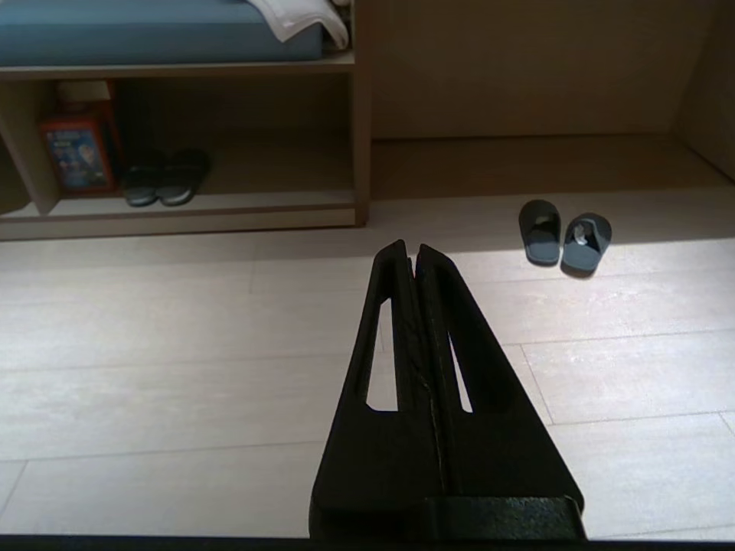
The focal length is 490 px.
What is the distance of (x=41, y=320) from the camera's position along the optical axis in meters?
1.07

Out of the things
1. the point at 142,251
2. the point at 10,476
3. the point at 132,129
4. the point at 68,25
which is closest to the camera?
the point at 10,476

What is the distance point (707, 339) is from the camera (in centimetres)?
102.9

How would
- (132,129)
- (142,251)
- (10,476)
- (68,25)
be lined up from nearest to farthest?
(10,476)
(68,25)
(142,251)
(132,129)

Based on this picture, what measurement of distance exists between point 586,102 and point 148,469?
1.71 meters

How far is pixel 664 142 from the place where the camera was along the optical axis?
1733 mm

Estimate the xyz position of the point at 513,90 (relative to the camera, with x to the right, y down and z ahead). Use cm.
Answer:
(49.7, -62.9, 166.6)

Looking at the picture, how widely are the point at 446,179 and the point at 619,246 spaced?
533 mm

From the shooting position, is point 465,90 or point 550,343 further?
point 465,90

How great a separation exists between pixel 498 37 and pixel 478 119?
26.7 centimetres

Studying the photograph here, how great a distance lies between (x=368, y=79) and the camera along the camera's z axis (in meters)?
1.11

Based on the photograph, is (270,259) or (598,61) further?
(598,61)

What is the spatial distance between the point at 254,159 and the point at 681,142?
148.4 cm

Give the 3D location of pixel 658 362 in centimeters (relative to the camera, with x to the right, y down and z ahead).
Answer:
(59.0, 17.5, 98.2)

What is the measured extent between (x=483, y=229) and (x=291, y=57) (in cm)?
64.8

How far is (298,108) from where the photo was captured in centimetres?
161.1

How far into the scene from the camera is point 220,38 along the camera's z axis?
3.443ft

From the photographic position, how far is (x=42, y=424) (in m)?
0.87

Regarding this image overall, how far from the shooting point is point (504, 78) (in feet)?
5.38

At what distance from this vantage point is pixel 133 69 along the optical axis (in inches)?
41.00

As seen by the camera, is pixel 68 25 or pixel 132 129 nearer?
pixel 68 25

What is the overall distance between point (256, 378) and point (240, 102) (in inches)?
39.46

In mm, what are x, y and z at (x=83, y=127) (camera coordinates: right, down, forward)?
(-704, -368, 1229)
